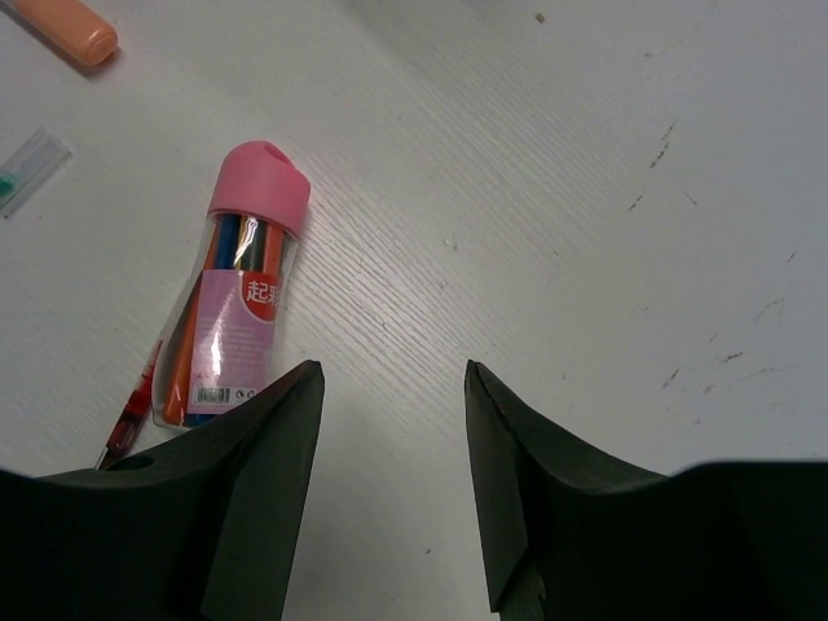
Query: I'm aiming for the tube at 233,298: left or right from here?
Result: left
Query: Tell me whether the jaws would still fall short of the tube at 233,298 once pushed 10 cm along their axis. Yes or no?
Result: no
